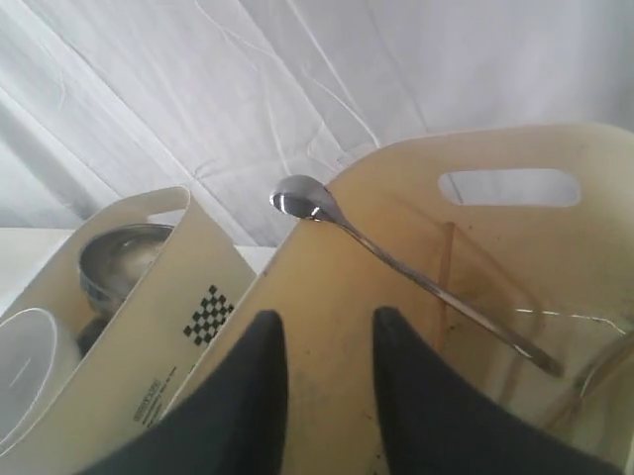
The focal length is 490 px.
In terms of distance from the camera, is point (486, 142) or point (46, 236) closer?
point (486, 142)

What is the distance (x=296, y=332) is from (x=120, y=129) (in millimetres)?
456

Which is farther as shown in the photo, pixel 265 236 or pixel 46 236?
pixel 46 236

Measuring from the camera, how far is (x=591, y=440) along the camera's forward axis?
0.885 feet

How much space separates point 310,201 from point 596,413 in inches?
7.92

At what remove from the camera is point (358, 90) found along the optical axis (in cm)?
39.5

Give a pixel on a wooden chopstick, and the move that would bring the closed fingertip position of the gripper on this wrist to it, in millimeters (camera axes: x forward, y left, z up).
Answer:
(445, 278), offset (239, -96, -14)

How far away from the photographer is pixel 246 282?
44.5 centimetres

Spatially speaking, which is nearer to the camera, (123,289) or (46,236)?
(123,289)

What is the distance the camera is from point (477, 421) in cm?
7.1

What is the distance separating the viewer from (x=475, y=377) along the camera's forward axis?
1.069 ft

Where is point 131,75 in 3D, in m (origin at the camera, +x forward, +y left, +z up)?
(0.525, 0.197, 0.151)

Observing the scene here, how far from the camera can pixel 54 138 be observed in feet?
2.407

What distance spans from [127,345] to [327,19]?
26.9cm

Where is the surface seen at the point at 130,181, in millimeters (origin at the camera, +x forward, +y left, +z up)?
(737, 278, 53)

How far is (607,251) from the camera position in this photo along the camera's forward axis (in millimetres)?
270

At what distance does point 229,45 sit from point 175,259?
19.0 centimetres

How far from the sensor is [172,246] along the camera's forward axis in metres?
0.366

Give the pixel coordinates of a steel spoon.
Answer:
(393, 263)
